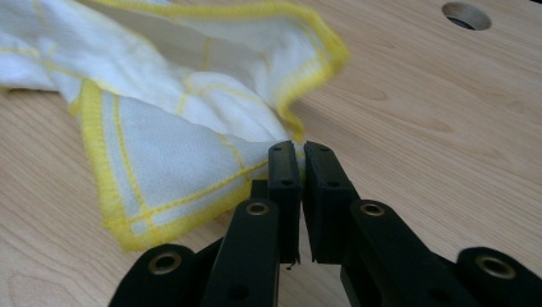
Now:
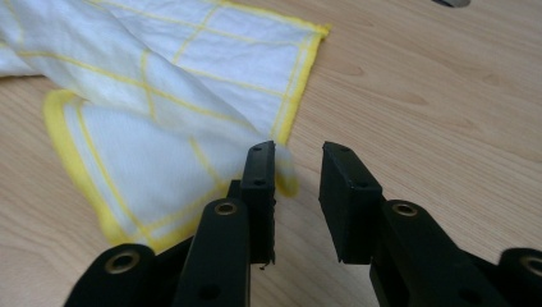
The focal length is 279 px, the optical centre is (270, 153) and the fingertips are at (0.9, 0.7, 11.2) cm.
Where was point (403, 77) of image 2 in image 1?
[427, 102]
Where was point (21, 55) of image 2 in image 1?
[45, 67]
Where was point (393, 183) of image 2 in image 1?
[420, 215]
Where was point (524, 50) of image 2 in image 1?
out of view
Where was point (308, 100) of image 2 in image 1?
[332, 125]
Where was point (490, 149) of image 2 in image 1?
[519, 180]
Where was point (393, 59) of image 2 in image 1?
[416, 83]
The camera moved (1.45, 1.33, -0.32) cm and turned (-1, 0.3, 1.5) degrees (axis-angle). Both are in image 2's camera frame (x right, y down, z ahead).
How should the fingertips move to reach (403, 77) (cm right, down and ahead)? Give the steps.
Same point in image 1: (427, 102)
Lens distortion: small
With the camera's turn undone = (427, 102) rotated by (1, -0.3, -1.5) degrees = (424, 93)
Disparity in x = 424 - 403 = 21 px
Pixels from centre = 424 - 270 = 154 px
Depth = (focal length * move right - pixels from centre * move ahead) / disparity = (279 * 1.45 - 154 * (-0.32)) / 21 = (404.55 - (-49.28)) / 21 = 453.83 / 21 = 21.6 cm
Right of the camera = (x - centre x) * depth / focal length = (403 - 270) * 21.6 / 279 = 10.3 cm
Down from the camera = (y - centre y) * depth / focal length = (77 - 153) * 21.6 / 279 = -5.9 cm
Offset = (right, down, depth) - fingertips = (10.3, -5.9, 21.6) - (0.9, 0.7, 11.2) = (9.4, -6.6, 10.4) cm
Between the fingers? no
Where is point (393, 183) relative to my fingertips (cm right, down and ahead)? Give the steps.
Same point in image 1: (420, 215)
Lens distortion: small
With the camera's turn undone = (420, 215) rotated by (1, -0.3, -1.5) degrees = (419, 206)
Disparity in x = 419 - 393 = 26 px
Pixels from centre = 419 - 270 = 149 px
Depth = (focal length * move right - pixels from centre * move ahead) / disparity = (279 * 1.45 - 149 * (-0.32)) / 26 = (404.55 - (-47.68)) / 26 = 452.23 / 26 = 17.4 cm
Right of the camera = (x - centre x) * depth / focal length = (393 - 270) * 17.4 / 279 = 7.7 cm
Down from the camera = (y - centre y) * depth / focal length = (183 - 153) * 17.4 / 279 = 1.9 cm
Offset = (right, down, depth) - fingertips = (7.7, 1.9, 17.4) - (0.9, 0.7, 11.2) = (6.8, 1.2, 6.2) cm
Between the fingers? no
